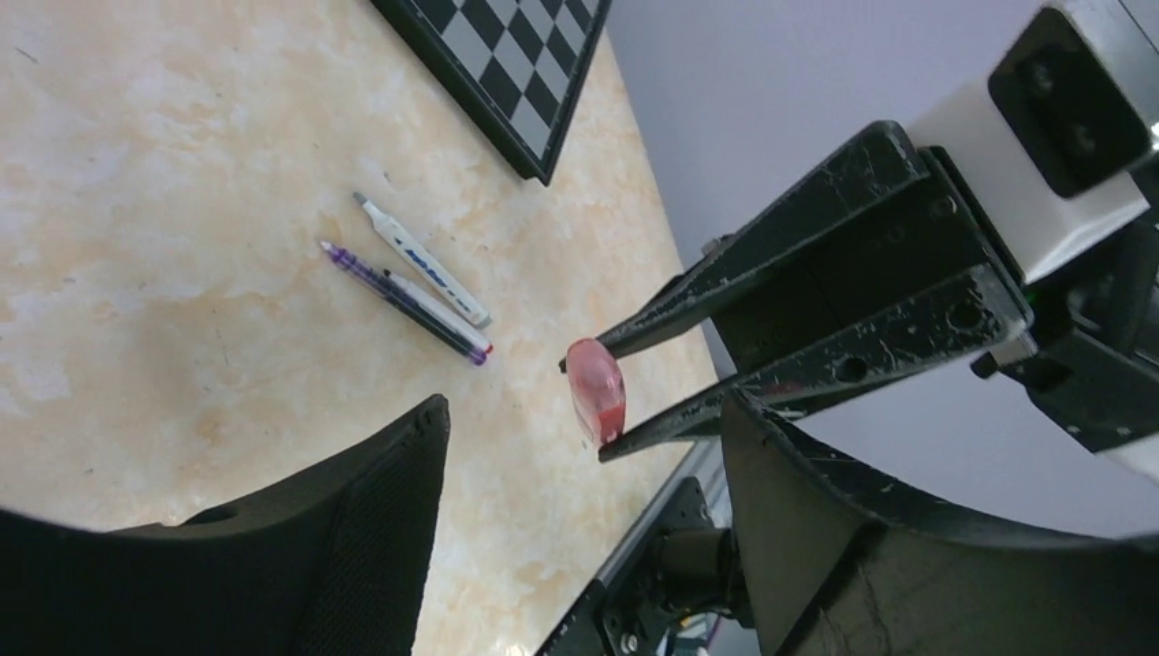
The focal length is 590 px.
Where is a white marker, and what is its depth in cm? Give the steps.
Position in the image: (388, 228)
Edges: (354, 193), (485, 325)
Apparent size = √((485 - 354)² + (325 - 193)²) = 186 px
True size ≈ 10.9 cm
Distance from the camera = focal length × true size / apparent size = 590 × 10.9 / 186 = 34.6 cm
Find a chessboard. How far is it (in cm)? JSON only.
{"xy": [505, 51], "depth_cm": 43.3}
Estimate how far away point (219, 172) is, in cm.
26.4
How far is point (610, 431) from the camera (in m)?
0.18
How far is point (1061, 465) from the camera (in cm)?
60.2
